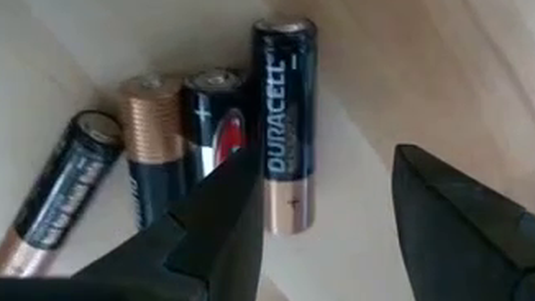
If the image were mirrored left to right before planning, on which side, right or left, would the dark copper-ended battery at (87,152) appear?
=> Right.
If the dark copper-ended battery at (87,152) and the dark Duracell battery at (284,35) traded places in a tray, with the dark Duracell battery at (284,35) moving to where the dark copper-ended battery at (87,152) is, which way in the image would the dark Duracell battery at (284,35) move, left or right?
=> Left.
